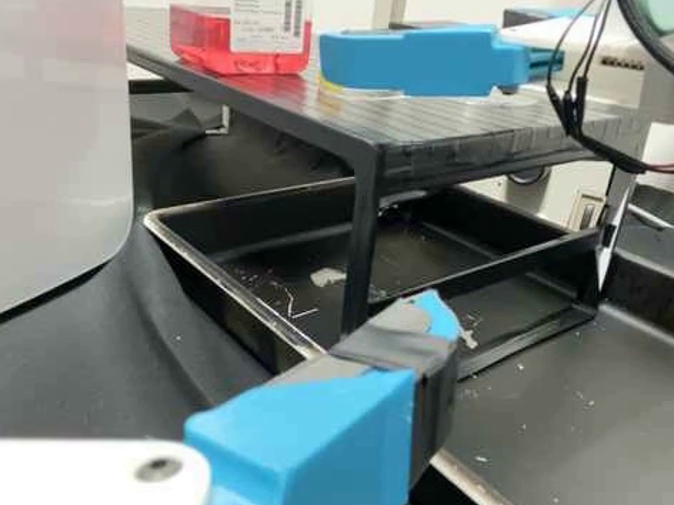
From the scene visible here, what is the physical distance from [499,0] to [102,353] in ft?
2.519

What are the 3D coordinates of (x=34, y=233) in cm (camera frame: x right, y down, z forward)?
(-19.1, -1.2, 41.2)

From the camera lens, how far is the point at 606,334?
478 mm

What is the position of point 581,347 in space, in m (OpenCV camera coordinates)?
(0.176, 0.068, 0.459)

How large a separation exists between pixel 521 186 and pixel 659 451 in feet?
1.211

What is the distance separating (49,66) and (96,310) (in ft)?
0.499

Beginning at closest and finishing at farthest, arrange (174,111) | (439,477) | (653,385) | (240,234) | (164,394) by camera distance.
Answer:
(439,477) < (164,394) < (653,385) < (240,234) < (174,111)

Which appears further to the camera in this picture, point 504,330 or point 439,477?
point 504,330

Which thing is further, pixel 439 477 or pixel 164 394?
pixel 164 394

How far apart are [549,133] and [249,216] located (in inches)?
10.56

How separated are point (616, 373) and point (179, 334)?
290mm

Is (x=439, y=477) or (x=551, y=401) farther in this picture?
(x=551, y=401)

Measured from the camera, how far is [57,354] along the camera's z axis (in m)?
0.374

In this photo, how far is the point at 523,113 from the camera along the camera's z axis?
0.379m

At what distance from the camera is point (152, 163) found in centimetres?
69.8

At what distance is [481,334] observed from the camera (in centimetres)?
46.5

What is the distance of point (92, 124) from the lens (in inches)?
16.98

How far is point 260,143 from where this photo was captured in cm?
88.4

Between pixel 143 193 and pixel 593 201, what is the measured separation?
443 millimetres

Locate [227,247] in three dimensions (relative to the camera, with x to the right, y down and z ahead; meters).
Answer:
(-0.091, -0.004, 0.536)

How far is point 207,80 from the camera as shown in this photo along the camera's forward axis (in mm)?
402

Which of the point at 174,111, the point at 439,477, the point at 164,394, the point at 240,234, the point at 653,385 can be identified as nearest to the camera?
the point at 439,477

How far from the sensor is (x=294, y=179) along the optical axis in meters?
0.768
